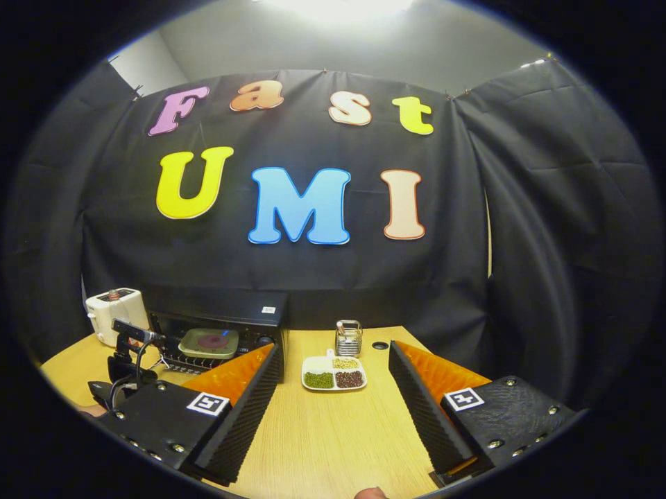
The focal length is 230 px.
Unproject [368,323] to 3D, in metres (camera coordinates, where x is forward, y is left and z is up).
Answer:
(0.793, -0.133, -0.315)

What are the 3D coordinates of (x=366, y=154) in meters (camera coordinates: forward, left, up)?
(0.780, -0.129, 0.415)

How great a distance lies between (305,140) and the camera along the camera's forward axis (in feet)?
2.46

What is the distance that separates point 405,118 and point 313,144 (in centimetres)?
47.3

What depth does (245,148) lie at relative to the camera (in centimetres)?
72.3

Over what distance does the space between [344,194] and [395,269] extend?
0.36m

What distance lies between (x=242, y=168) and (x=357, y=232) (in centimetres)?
50.0

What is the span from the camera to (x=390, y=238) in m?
0.79

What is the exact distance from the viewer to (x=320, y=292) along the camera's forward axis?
30.11 inches

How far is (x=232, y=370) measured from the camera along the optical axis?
0.10m

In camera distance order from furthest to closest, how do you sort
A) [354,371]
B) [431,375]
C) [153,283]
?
[153,283] > [354,371] > [431,375]

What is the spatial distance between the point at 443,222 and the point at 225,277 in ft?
2.85

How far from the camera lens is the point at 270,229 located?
2.416ft

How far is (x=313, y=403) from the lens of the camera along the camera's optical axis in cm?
36.4

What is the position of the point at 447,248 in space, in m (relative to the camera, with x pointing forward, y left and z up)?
(0.825, -0.467, 0.007)

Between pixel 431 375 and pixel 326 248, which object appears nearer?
pixel 431 375

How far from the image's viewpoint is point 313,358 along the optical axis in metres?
0.54

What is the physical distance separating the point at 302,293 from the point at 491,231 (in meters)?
0.83

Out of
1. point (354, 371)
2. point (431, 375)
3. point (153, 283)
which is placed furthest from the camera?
point (153, 283)

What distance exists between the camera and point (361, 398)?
382 millimetres

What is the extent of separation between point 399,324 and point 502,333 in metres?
0.48

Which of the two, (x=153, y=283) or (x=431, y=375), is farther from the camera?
(x=153, y=283)
